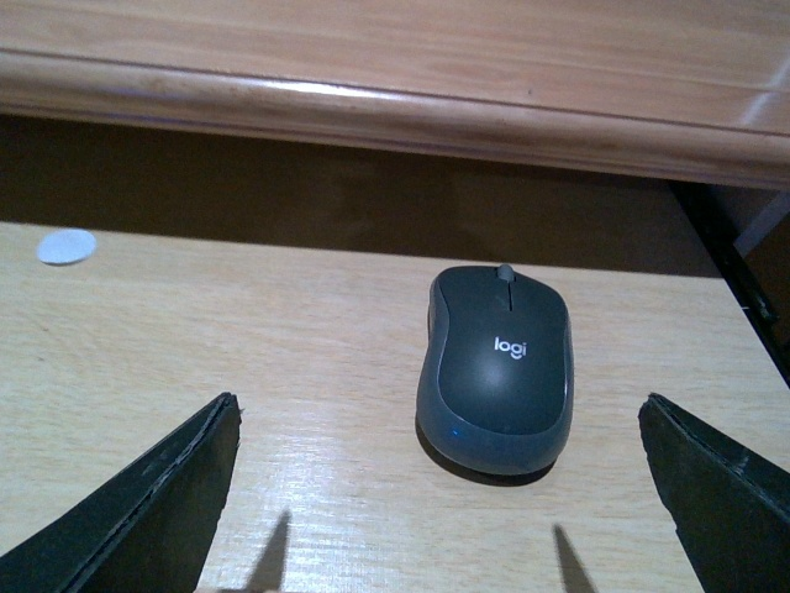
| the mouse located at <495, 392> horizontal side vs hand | Right. |
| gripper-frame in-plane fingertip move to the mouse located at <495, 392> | 2cm to the right and 4cm down. |
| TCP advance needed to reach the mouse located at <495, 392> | 5cm. |
